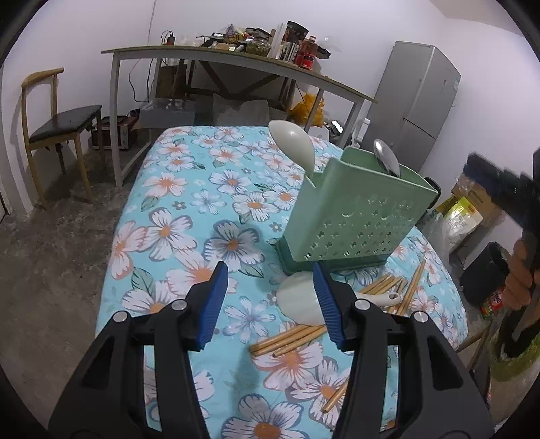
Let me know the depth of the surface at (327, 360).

15.8 cm.

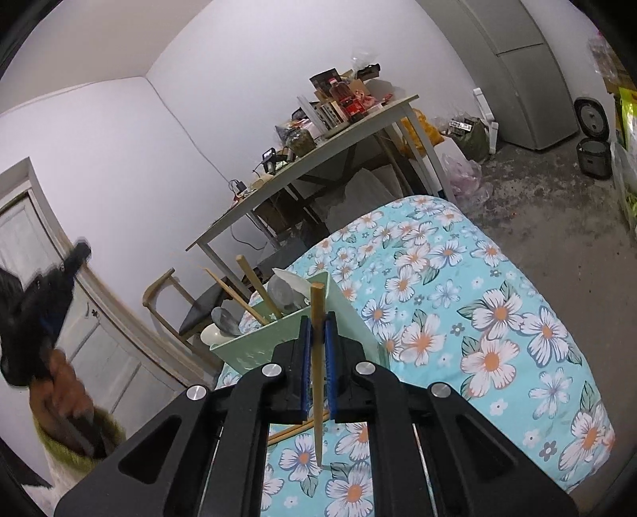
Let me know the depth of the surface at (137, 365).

122.9 cm.

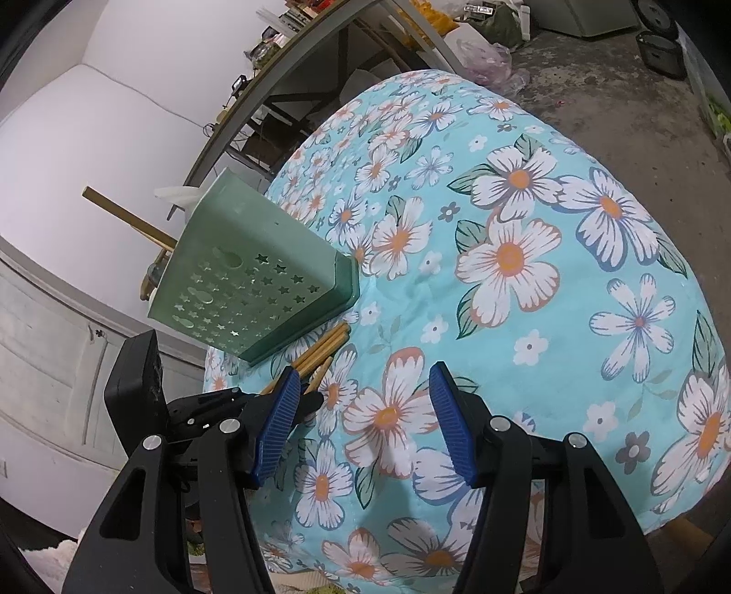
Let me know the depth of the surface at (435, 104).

25.5 cm.

